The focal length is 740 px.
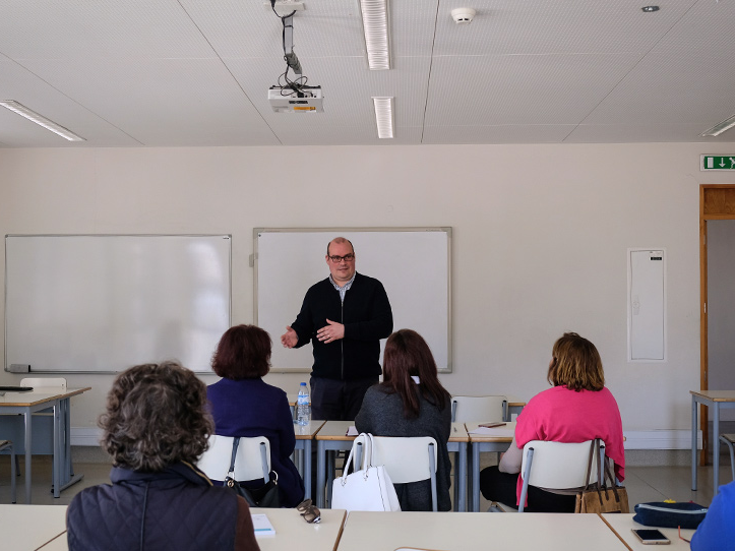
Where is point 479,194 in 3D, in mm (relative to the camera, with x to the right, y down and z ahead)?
(995, -720, 6580)

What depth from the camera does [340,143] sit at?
258 inches

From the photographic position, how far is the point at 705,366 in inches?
260

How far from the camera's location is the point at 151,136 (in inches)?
245

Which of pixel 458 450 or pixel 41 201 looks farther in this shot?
pixel 41 201

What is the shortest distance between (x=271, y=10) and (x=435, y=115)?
2.21 metres

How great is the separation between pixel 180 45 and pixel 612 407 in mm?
2884

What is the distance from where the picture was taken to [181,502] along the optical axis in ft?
5.05

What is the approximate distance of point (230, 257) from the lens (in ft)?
21.7

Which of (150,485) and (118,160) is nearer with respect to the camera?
(150,485)

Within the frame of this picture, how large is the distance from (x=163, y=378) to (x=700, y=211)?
6034 mm

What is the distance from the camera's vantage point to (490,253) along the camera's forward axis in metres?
6.58

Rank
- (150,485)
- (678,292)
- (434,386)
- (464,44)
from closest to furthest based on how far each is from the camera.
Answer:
(150,485), (434,386), (464,44), (678,292)

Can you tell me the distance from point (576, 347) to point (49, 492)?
4281 mm

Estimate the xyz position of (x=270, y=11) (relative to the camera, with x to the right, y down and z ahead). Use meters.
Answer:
(-0.46, -1.27, 3.53)

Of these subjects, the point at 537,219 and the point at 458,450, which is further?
the point at 537,219

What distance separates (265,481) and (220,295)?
3614 mm

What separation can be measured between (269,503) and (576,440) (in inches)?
53.7

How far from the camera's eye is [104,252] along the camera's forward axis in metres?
6.64

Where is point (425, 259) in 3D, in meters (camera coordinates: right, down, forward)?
(0.51, -0.14, 6.54)

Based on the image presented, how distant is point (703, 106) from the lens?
5.29 meters

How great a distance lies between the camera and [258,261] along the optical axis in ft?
21.6

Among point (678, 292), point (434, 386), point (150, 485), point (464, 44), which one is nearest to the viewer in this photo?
point (150, 485)
